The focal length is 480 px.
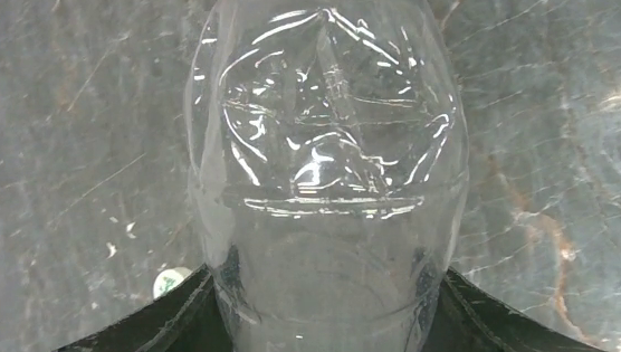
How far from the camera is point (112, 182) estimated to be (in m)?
0.369

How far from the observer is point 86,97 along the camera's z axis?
0.389 meters

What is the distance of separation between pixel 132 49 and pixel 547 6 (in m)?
0.283

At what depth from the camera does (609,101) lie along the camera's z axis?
0.224 m

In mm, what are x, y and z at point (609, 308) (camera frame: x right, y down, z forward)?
(140, 62, 215)

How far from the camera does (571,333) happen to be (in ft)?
0.727

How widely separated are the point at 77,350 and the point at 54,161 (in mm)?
368

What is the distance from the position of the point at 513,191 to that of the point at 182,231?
0.215 m

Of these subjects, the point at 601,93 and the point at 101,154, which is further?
the point at 101,154

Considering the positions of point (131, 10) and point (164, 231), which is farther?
point (131, 10)

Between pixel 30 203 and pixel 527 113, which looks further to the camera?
pixel 30 203

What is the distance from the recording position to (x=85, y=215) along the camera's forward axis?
1.245ft

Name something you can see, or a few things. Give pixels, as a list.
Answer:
- unlabelled clear bottle (328,155)

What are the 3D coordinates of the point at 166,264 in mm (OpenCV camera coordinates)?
(-100, 62, 339)

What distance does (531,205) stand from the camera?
23.5 centimetres

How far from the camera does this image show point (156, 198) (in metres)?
0.347

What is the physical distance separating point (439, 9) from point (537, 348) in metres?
0.228

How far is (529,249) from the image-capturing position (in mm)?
234
